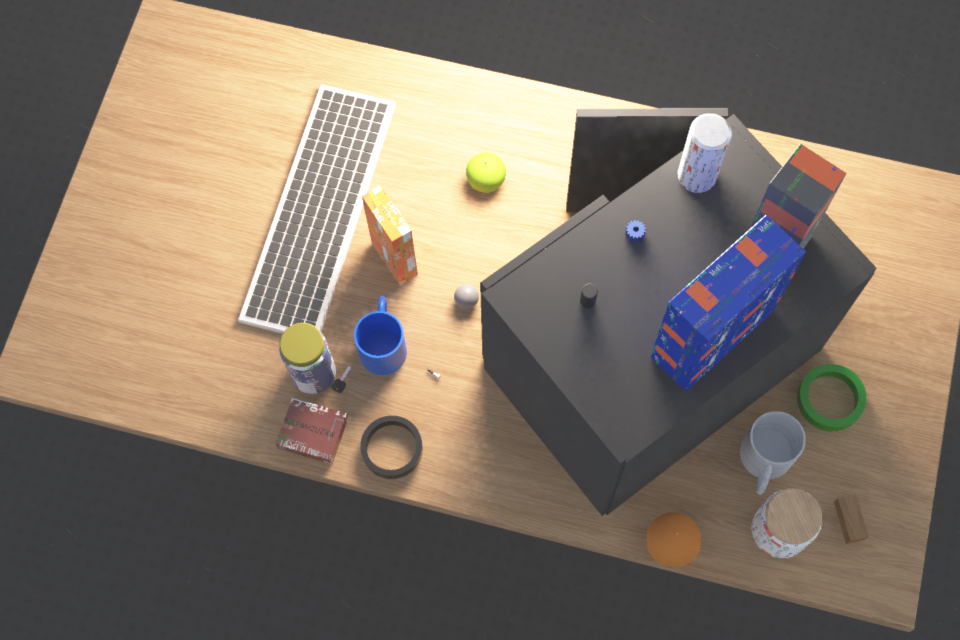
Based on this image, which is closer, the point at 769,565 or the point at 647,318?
the point at 647,318

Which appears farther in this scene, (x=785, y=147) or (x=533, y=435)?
(x=785, y=147)

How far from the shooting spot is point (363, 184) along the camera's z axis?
2.223m

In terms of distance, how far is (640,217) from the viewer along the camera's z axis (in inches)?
73.14

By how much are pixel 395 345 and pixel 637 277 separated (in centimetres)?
47.2

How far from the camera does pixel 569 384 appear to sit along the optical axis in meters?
1.778

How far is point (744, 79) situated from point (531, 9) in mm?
528

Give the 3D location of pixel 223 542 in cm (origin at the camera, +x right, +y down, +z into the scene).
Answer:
(-52.8, 45.8, 282.0)

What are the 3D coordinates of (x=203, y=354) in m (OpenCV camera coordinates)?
(-0.433, 0.054, 2.142)

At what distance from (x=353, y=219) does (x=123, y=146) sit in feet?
1.352

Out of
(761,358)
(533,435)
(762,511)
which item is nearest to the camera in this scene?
(761,358)

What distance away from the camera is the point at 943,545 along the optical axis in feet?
9.188

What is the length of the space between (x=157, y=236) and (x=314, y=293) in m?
0.281

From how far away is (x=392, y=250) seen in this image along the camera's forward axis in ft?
6.719

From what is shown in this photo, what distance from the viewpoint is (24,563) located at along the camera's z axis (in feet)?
9.219

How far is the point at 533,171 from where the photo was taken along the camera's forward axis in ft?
7.359

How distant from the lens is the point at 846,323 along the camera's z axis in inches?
84.52
